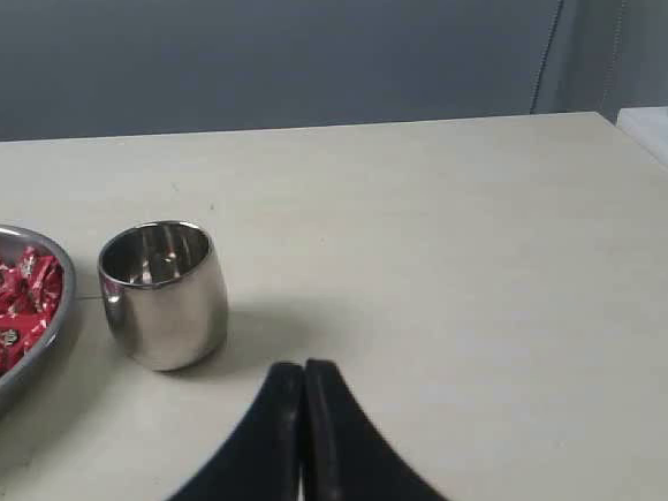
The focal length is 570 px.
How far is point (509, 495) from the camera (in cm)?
28.7
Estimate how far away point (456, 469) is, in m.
0.300
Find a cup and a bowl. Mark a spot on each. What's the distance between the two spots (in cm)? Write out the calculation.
Cup: pixel (165, 297), depth ≈ 31.6 cm
Bowl: pixel (9, 395), depth ≈ 31.9 cm
Gap across the image ≈ 10.2 cm
Depth gap = 31.9 - 31.6 = 0.3 cm
Distance = √(gap across the image² + depth gap²) = √(10.2² + 0.3²) = 10.2 cm
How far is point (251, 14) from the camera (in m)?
0.838
